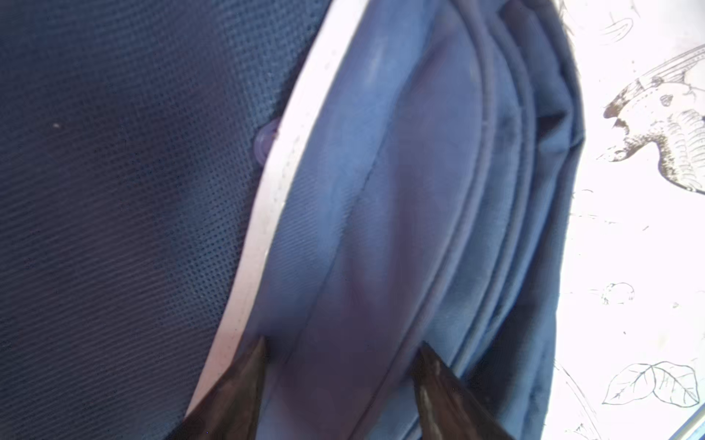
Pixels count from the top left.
What is the direct line distance between the spot at pixel [121, 229] and the spot at pixel [175, 38]? Answer in cm. 5.3
How far away does the spot at pixel [121, 229] sit from the point where this was shot? Answer in cm. 7.4
the depth at the spot at pixel [175, 38]? Answer in cm. 6.2
Is the camera more than 4 centimeters away from the spot at pixel [170, 58]? yep
What depth does the camera see the spot at pixel [134, 30] at? Answer in cm. 6.3
distance from camera to the spot at pixel [83, 262]? Answer in cm. 7.4
how far away is the spot at pixel [236, 55] from the camera in this shot
Answer in cm. 6.3
